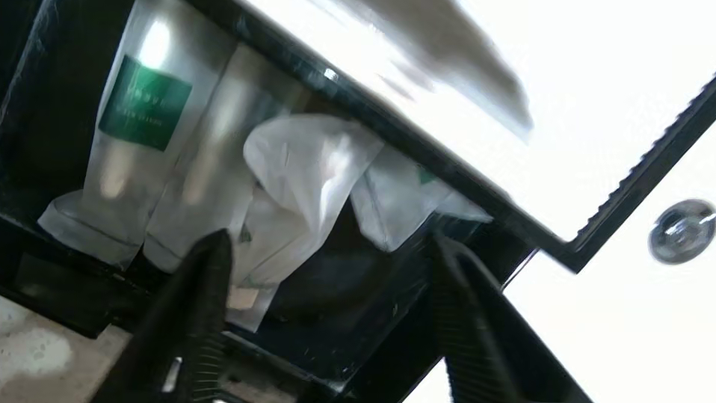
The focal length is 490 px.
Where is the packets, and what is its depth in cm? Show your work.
Location: (140, 139)
Opposite edges: (98, 109), (181, 149)
Size in pixels = sqrt((181 - 98)^2 + (149 - 109)^2) = 92 px
Actual size ≈ 3.2 cm
Depth = focal length * actual size / size in pixels = 490 * 3.2 / 92 = 17.0 cm
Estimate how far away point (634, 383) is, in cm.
45.2
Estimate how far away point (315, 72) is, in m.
0.136
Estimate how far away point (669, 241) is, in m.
0.406
